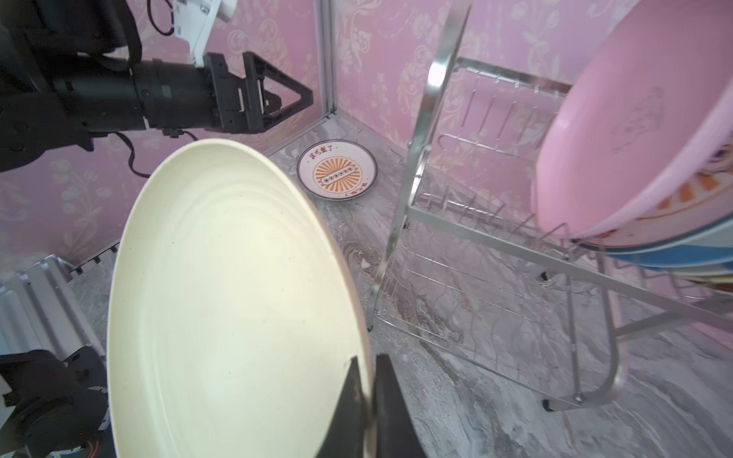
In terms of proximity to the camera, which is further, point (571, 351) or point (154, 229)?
point (571, 351)

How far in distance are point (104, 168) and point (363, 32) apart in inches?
24.25

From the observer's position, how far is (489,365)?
443mm

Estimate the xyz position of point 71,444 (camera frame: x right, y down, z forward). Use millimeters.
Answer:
(-369, 257, 322)

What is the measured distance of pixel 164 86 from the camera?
9.05 inches

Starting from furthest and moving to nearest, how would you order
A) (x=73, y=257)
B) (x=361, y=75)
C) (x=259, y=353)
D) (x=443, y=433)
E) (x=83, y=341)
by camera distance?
(x=361, y=75), (x=73, y=257), (x=83, y=341), (x=443, y=433), (x=259, y=353)

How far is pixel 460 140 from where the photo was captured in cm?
62.6

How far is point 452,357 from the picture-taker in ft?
1.461

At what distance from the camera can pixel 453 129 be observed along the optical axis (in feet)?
2.055

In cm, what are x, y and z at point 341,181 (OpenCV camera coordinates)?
(-6.2, -10.2, 64.5)

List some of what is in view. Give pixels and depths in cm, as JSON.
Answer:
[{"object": "chrome dish rack", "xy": [436, 75], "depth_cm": 19.5}, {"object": "pink plate", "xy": [634, 119], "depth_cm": 21.8}, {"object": "orange sunburst", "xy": [336, 170], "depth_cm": 66.4}, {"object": "cream plate", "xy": [238, 297], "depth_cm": 14.0}]

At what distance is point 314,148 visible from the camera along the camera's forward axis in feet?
2.227

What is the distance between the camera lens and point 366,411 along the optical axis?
73 mm

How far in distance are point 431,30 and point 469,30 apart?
84mm

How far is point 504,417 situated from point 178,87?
1.916ft

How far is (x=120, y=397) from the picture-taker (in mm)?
159

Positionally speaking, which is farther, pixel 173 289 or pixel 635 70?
pixel 635 70

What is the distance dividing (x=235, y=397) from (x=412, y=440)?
0.398 ft
